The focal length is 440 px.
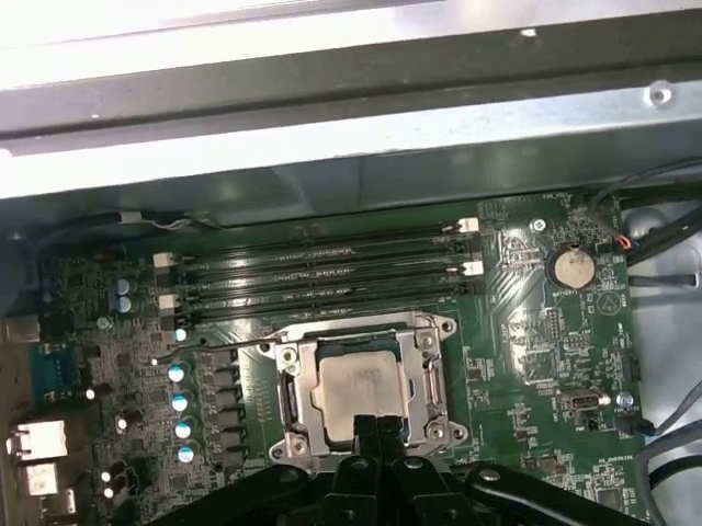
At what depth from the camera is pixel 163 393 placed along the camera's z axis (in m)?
0.23

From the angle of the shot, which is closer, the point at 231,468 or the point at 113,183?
the point at 113,183

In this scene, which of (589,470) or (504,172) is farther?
(589,470)

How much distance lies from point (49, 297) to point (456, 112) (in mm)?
229

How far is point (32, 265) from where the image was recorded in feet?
0.62

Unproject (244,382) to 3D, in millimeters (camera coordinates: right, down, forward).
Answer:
(-54, 59, 224)

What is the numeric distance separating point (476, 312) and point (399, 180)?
95mm

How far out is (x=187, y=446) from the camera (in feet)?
0.71

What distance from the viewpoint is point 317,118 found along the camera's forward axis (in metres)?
0.07

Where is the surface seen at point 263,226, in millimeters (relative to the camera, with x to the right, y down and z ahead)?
(-43, -21, 222)

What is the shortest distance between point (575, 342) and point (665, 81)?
177 millimetres

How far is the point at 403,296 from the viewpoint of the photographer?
0.22 metres

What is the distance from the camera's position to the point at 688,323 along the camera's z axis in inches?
9.32

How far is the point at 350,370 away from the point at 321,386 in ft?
0.05

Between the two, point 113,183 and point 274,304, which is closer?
point 113,183

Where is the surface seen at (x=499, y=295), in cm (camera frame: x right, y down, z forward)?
(7.8, 1.4, 22.3)

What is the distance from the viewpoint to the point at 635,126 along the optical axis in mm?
75

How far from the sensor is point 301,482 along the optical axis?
4.17 inches

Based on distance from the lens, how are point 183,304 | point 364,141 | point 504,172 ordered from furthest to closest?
point 183,304, point 504,172, point 364,141

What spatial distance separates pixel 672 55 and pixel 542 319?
6.65 inches

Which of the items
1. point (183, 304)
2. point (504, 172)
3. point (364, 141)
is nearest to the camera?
point (364, 141)

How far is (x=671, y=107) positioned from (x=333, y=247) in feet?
0.53

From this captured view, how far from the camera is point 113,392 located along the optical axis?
22.5 cm
